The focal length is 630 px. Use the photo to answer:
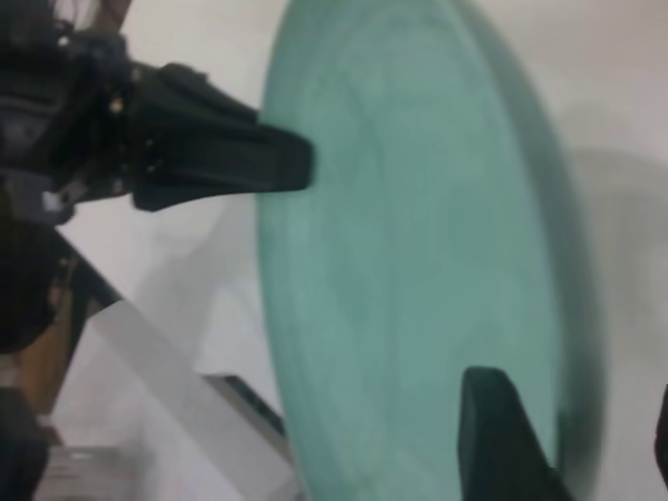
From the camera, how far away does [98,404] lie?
1.447 metres

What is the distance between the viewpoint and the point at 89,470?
1234 millimetres

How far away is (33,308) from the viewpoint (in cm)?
181.5

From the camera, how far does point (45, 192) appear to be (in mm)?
296

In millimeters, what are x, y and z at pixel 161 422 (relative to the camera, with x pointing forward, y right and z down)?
(1285, -337, 335)

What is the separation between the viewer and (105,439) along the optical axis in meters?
1.405

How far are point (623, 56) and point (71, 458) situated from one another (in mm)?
1202

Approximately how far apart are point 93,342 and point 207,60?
3.315 feet

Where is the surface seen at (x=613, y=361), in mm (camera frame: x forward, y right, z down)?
(308, 137, 51)

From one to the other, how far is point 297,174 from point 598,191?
0.156 meters

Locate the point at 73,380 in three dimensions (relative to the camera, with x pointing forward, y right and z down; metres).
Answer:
(1.522, -0.606, 0.297)

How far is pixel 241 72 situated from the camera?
58.7 centimetres

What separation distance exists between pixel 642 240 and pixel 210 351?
34.7 cm

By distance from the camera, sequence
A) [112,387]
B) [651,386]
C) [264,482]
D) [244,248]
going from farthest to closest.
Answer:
[112,387] → [264,482] → [244,248] → [651,386]

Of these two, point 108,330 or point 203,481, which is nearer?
point 203,481

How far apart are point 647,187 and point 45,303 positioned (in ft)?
5.936

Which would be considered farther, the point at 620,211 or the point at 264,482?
the point at 264,482

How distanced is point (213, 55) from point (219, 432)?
2.769 ft

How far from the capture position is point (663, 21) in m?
0.327

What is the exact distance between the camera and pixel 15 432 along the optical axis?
42.2 cm

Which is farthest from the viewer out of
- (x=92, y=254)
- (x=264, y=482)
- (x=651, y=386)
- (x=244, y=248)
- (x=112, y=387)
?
(x=112, y=387)

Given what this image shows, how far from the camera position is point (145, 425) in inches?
51.85

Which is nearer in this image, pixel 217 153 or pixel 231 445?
pixel 217 153
